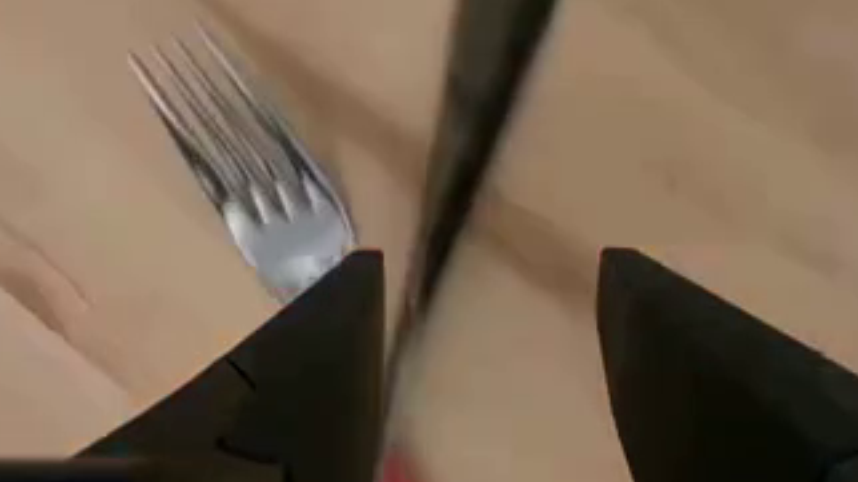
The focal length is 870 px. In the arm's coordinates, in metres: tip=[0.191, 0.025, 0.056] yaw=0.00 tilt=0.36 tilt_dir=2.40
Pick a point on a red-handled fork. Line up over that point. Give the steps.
Red-handled fork: pixel (294, 241)
Spot straight below the gripper: (561, 187)
Error right in the image ≈ -0.058 m
Error up in the image ≈ -0.015 m
Image right, in the arm's axes = (cos(yaw), sin(yaw)) = (cos(0.00), sin(0.00)) = (1.000, 0.000)
Image up, in the arm's axes = (-sin(yaw), cos(yaw)) = (0.000, 1.000)
Move = error right × image right + error up × image up = -0.058 × (1.000, 0.000) + (-0.015) × (0.000, 1.000) = (-0.058, -0.015) m
Target = tip + move = (0.191, 0.025) + (-0.058, -0.015) = (0.133, 0.010) m
Length of the move = √((-0.058)² + (-0.015)²) = 0.060 m
Lined up already (within 0.02 m)? 0.060 ≥ 0.02, so no
